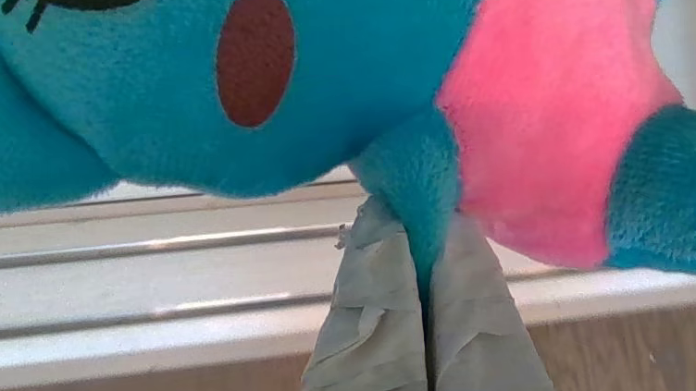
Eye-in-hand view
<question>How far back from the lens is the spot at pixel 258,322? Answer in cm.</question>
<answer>The depth is 35.7 cm.</answer>
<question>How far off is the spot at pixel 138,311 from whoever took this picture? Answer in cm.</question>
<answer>Around 34.7 cm.</answer>
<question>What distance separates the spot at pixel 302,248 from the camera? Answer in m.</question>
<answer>It's roughly 0.364 m from the lens.</answer>
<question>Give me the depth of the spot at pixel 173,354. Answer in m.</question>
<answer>0.354 m, roughly.</answer>
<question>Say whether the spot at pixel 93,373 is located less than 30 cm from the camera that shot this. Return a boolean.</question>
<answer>false</answer>
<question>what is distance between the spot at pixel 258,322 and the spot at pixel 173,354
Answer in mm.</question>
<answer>~54 mm</answer>
